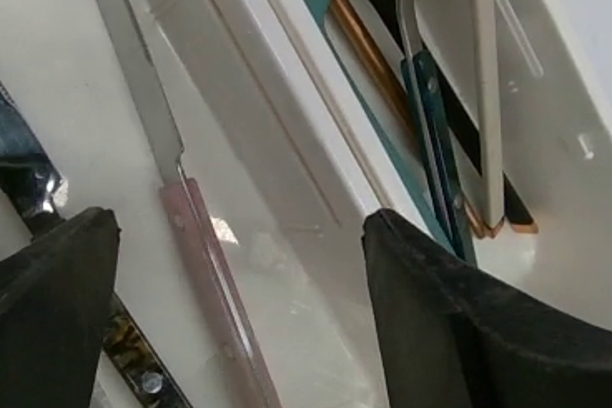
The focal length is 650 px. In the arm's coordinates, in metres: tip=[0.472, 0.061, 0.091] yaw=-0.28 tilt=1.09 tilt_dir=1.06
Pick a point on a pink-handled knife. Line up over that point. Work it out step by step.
Pink-handled knife: pixel (182, 197)
Where the gripper would land: (163, 229)
Error right in the image ≈ 0.005 m
Error up in the image ≈ 0.010 m
Image right, in the arm's axes = (cos(yaw), sin(yaw)) = (cos(-0.28), sin(-0.28)) = (0.961, -0.276)
Image up, in the arm's axes = (-sin(yaw), cos(yaw)) = (0.276, 0.961)
Move = error right * image right + error up * image up = 0.005 * (0.961, -0.276) + 0.010 * (0.276, 0.961) = (0.008, 0.008) m
Goal = tip + move = (0.472, 0.061) + (0.008, 0.008) = (0.480, 0.069) m
Length of the move = sqrt(0.008^2 + 0.008^2) = 0.011 m
Already lined up (within 0.02 m)? 0.011 < 0.02, so yes
